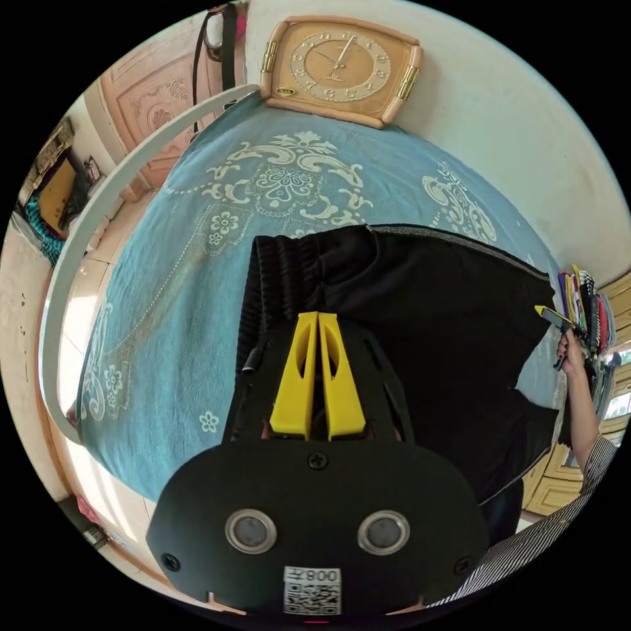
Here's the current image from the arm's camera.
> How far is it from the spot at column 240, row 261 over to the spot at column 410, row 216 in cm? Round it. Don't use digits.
Thirty-one centimetres.
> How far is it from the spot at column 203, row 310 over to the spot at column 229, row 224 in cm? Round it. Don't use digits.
Thirteen centimetres.
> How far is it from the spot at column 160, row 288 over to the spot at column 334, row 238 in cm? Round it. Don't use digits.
Twenty-five centimetres.
